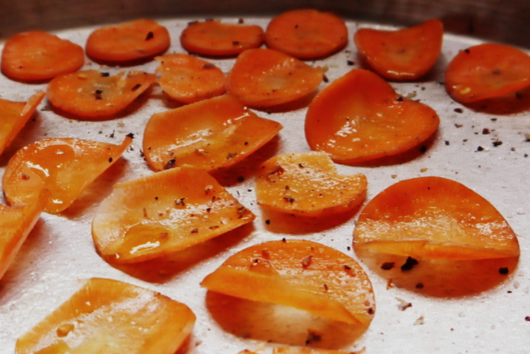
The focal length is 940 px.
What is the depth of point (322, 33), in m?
0.33
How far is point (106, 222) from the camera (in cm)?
25.3
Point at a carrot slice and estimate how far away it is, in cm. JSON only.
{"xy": [104, 340], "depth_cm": 22.6}
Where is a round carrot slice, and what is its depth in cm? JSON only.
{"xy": [366, 120], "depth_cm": 29.0}
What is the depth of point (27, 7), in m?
0.34
